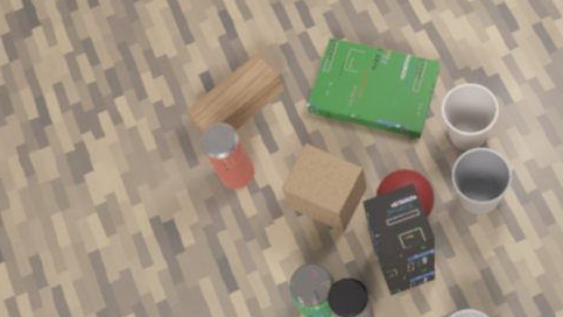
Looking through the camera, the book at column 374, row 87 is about 1.42m away.
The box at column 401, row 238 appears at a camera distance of 1.14m.
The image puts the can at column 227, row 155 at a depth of 1.30m.
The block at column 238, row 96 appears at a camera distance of 1.42m.
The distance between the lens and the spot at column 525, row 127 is 1.39m.
